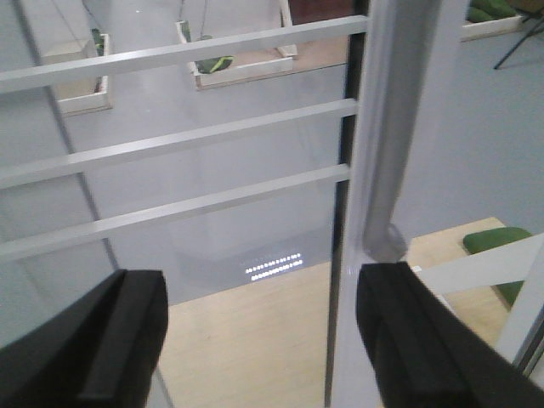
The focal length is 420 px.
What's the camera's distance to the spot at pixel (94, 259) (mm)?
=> 345 mm.
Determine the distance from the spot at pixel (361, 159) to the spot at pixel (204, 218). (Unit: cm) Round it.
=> 16 cm.
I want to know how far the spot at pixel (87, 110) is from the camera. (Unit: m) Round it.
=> 0.29 m.
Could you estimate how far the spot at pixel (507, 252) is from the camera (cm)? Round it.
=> 83 cm.
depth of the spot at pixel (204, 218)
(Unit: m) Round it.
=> 0.38 m.
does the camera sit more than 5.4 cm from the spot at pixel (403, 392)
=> Yep.
